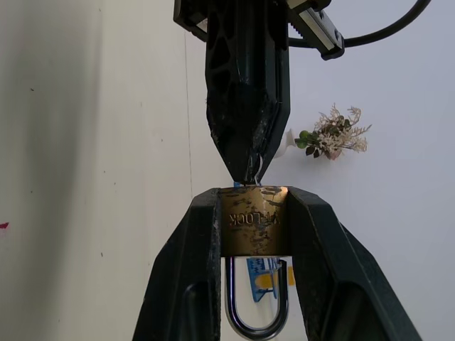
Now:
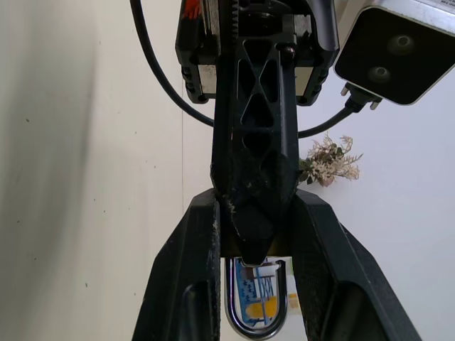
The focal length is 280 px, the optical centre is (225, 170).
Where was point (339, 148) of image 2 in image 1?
[346, 120]
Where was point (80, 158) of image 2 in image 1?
[86, 128]
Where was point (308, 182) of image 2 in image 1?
[315, 156]
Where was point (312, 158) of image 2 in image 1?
[319, 131]
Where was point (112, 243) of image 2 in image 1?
[123, 214]
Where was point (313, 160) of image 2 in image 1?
[320, 133]
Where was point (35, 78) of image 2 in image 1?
[34, 44]
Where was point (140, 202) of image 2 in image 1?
[148, 175]
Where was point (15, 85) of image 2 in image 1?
[13, 50]
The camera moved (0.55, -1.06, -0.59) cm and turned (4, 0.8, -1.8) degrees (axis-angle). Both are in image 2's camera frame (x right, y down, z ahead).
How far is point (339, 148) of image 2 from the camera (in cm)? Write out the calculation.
Match in image 1: (346, 120)
Lens distortion: small
With the camera's turn undone = (346, 120) rotated by (-4, -0.8, 1.8) degrees = (341, 144)
Shift in y = 144 - 148 = -4 px, too small to triangulate
Depth ≈ 68.7 cm
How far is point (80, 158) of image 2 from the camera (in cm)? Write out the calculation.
Match in image 1: (86, 128)
Lens distortion: small
With the camera's turn undone = (86, 128) rotated by (-4, -0.8, 1.8) degrees = (83, 143)
Shift in y = 143 - 158 = -15 px
Pixels from centre = 143 - 170 = -27 px
Depth = (focal length × move down - pixels from centre × move ahead) / shift = (280 × (-1.06) - (-27) × (-0.59)) / (-15) = (-296.8 - 15.93) / (-15) = -312.73 / (-15) = 20.8 cm
